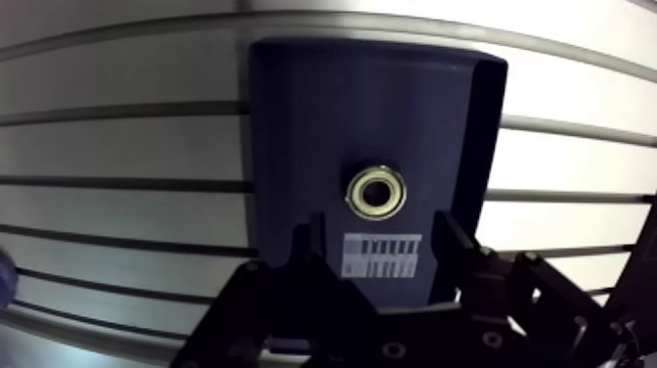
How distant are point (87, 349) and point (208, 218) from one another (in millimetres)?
224

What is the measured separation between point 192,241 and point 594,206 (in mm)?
300

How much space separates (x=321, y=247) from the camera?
142 millimetres

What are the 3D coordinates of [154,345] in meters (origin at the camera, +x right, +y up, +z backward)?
(-0.149, -0.147, -0.307)

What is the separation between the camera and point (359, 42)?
17.4 centimetres

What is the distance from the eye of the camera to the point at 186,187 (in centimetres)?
23.4

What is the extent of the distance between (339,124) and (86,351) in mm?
331

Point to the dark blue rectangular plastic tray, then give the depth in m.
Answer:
(293, 118), 0.202 m

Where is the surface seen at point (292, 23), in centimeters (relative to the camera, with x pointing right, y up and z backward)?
(-1.1, 8.7, -18.5)

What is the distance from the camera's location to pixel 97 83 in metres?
0.198

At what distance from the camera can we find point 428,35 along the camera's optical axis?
0.186 metres

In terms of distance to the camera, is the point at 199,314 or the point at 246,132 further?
the point at 199,314

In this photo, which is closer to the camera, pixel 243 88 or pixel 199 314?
pixel 243 88

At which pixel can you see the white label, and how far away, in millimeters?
(383, 255), 241 millimeters

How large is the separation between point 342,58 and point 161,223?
0.527 feet

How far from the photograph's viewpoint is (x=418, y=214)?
8.93 inches

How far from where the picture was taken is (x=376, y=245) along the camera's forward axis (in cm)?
23.7

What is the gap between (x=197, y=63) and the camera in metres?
0.194

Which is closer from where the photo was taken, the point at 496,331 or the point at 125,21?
the point at 496,331
